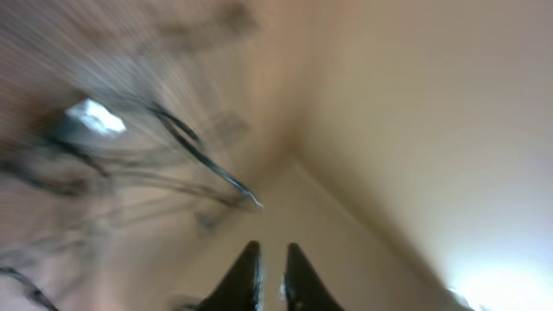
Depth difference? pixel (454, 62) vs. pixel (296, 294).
24.7 centimeters.
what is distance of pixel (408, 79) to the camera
37.9 centimeters.
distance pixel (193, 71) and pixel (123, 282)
38.0 centimeters.
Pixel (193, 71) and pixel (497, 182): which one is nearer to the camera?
Pixel (193, 71).
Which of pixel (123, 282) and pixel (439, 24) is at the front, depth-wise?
Pixel (439, 24).
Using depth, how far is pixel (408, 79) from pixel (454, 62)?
7.2 centimeters.
